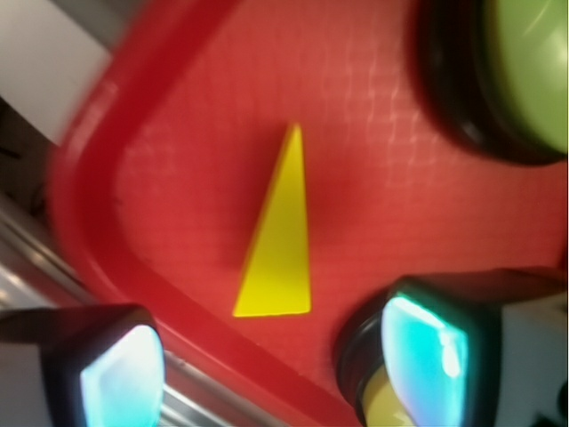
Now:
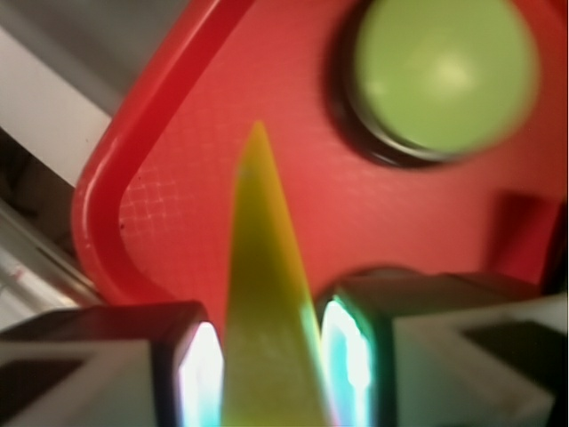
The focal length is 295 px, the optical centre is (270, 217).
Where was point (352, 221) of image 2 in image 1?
[416, 219]
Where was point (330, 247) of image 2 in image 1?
[383, 249]
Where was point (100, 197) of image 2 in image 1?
[91, 163]
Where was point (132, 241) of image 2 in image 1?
[131, 222]
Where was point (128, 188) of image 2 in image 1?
[129, 152]
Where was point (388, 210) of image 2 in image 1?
[461, 210]
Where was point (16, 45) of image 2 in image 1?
out of view
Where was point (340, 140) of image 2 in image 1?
[422, 115]
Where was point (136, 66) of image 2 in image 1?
out of view
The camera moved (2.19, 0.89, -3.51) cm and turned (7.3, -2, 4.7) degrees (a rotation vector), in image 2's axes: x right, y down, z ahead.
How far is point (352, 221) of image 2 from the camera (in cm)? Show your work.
Match in image 1: (416, 219)
Lens distortion: small
Corrected for the turn = (416, 219) rotated by (-7.3, 2, -4.7) degrees = (431, 244)
Disparity in x = 431 - 352 = 79 px
Pixels from centre = 431 - 270 = 161 px
Depth = (focal length * move right - pixels from centre * move ahead) / disparity = (295 * 2.19 - 161 * (-3.51)) / 79 = (646.05 - (-565.11)) / 79 = 1211.16 / 79 = 15.3 cm
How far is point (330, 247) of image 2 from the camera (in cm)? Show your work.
Match in image 1: (383, 249)
Lens distortion: small
Corrected for the turn = (383, 249) rotated by (-7.3, 2, -4.7) degrees = (401, 278)
Disparity in x = 401 - 330 = 71 px
Pixels from centre = 401 - 270 = 131 px
Depth = (focal length * move right - pixels from centre * move ahead) / disparity = (295 * 2.19 - 131 * (-3.51)) / 71 = (646.05 - (-459.81)) / 71 = 1105.86 / 71 = 15.6 cm
